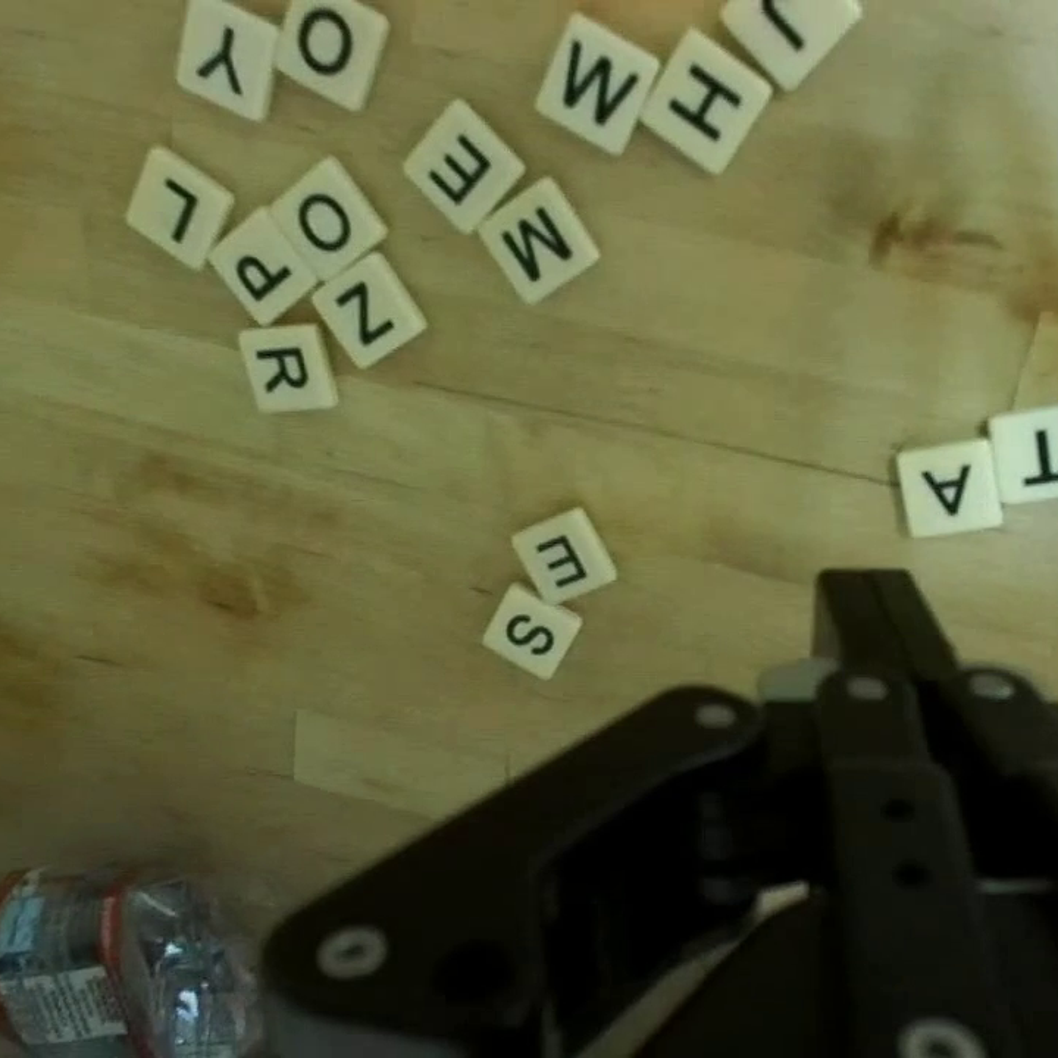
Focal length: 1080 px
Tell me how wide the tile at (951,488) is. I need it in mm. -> 19 millimetres
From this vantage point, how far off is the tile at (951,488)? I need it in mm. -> 221 millimetres
